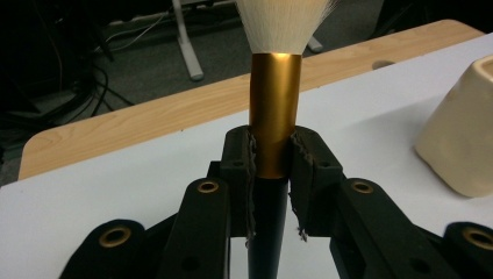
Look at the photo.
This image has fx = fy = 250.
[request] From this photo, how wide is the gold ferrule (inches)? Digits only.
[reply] 0.6
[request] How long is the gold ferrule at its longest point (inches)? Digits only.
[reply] 1.6
